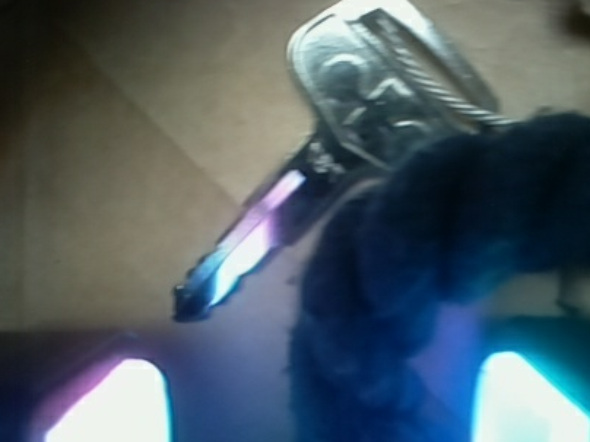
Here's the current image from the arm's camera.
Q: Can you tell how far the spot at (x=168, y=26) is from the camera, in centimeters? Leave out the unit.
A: 6.5
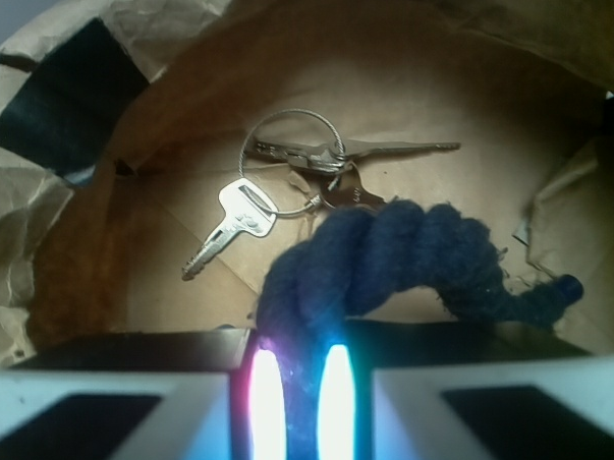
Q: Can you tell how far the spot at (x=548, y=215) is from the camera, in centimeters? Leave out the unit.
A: 14.9
